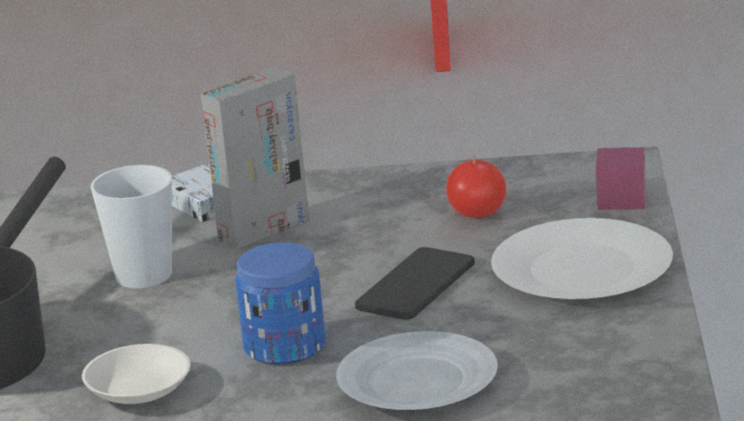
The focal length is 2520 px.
### From where this photo was taken, how far away is the surface at [171, 267]?
9.2 feet.

### From where this photo was taken, how far away is the plate at [417, 370]?
8.4 feet.

### From where this photo was taken, how far away is the jar at [280, 303]?
8.4 feet.

### From where this photo was taken, how far away is the surface at [295, 96]?
9.3 feet.

### From where this photo was taken, how far away is the surface at [153, 200]?
9.0 feet.

### From where this photo was taken, how far away is the phone at [414, 283]?
8.9 feet.

